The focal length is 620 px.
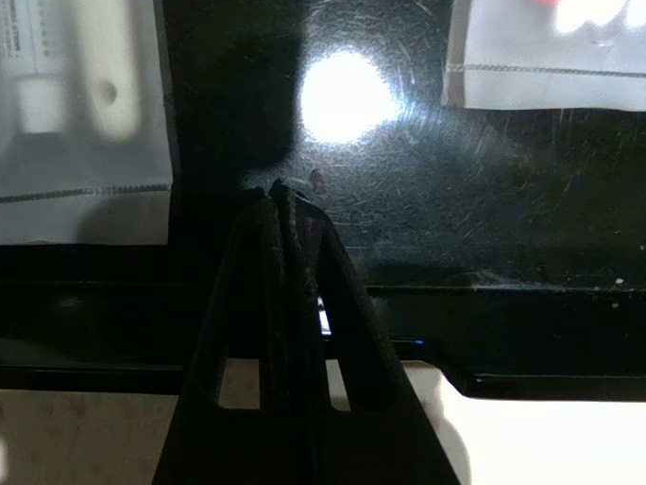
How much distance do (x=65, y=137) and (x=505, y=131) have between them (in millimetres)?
106

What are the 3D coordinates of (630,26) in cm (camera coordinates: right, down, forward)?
(6.8, -4.8, 15.0)

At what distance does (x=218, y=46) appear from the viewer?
14.3 centimetres

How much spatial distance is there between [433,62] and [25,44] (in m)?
0.094

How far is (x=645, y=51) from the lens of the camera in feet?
0.501

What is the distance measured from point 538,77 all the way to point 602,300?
0.058 meters

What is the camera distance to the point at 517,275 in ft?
0.547

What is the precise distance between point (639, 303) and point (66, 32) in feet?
0.506

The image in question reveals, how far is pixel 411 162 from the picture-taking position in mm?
157

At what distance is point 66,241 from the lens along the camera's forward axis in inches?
5.93

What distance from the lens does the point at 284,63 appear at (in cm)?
14.6

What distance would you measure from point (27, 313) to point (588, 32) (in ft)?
0.476

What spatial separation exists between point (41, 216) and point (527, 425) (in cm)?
13.3

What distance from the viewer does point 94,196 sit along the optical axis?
148 millimetres

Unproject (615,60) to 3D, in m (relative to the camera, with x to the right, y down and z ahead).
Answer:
(0.066, -0.042, 0.153)

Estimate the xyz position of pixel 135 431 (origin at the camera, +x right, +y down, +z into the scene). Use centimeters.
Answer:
(-4.9, 4.9, 15.3)

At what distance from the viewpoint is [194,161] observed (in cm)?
14.9

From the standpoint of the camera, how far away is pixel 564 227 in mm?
164
